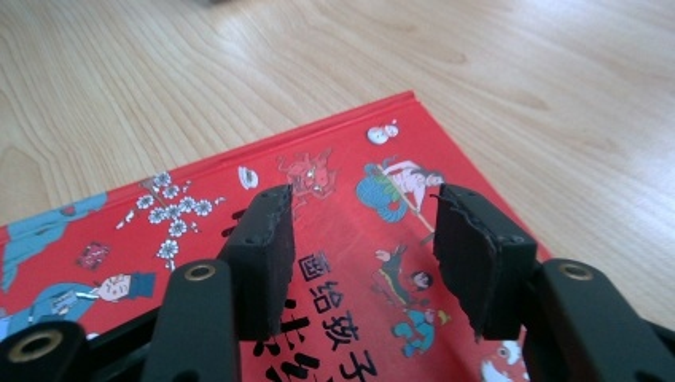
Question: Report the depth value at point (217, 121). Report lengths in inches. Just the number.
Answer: 6.9

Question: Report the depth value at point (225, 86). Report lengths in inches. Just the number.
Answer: 7.6

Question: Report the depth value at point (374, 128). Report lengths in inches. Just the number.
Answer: 6.0

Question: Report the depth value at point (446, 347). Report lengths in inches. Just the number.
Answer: 3.9

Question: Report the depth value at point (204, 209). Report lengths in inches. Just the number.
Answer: 5.2

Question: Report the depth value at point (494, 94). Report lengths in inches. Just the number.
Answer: 6.9

